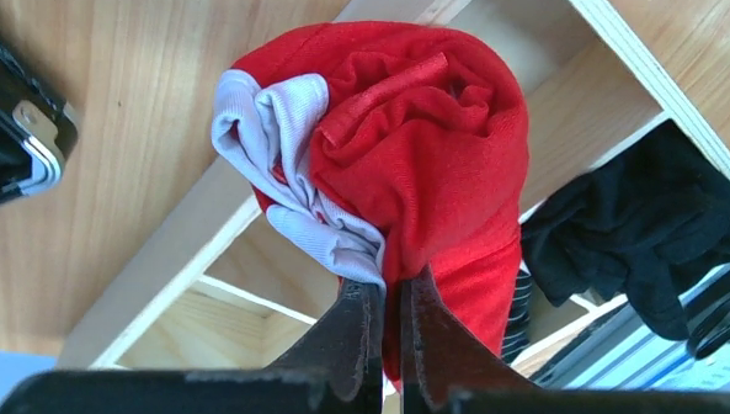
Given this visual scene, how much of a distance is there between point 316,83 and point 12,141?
0.112m

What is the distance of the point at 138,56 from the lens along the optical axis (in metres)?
0.193

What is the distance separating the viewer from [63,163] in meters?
0.182

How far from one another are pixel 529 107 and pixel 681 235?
7.3cm

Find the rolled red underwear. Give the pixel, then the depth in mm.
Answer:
[421, 138], 117 mm

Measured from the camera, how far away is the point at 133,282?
242 mm

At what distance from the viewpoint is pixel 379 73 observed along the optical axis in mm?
125

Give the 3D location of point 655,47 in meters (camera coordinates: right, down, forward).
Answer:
(0.114, -0.063, 0.201)

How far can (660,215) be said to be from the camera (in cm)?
16.4

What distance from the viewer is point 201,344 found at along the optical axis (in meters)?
0.265

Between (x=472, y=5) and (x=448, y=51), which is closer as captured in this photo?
(x=448, y=51)

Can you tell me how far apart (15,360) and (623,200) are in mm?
354

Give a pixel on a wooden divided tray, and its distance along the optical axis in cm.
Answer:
[595,14], 13.3 cm

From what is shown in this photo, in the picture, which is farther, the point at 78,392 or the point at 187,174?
the point at 187,174

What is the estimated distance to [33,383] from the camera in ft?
0.118

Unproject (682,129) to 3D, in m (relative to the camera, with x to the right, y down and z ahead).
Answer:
(0.104, -0.025, 0.167)

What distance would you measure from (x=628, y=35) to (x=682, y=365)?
321 mm

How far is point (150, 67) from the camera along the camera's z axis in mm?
196
